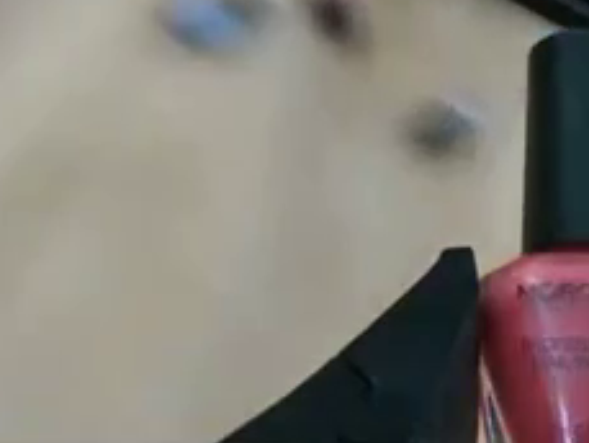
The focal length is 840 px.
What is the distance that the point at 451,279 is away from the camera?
0.096 m

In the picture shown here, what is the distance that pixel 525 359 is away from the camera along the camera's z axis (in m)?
0.089

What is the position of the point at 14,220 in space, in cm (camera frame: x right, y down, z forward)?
(-8.8, -0.2, 30.1)

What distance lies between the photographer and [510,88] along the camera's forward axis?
51.1cm

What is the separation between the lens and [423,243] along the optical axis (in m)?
0.372

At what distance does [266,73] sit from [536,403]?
34.2 centimetres

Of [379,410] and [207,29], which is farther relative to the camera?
[207,29]

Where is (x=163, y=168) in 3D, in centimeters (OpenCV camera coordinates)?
(-4.8, -2.1, 34.4)

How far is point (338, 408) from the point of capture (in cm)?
6.8

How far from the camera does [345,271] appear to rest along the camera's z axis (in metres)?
0.342

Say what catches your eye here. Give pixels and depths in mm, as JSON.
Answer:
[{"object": "black cap", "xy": [585, 140], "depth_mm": 100}, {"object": "pinkish-red nail polish bottle", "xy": [587, 359], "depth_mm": 86}]

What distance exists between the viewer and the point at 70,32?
1.247 feet

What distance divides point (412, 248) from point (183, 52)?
13.9 centimetres

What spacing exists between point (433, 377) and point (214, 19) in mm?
359

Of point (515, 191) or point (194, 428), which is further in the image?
point (515, 191)

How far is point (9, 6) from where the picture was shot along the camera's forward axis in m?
0.376

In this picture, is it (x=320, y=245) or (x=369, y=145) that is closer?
(x=320, y=245)

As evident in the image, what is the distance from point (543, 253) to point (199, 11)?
33.9cm
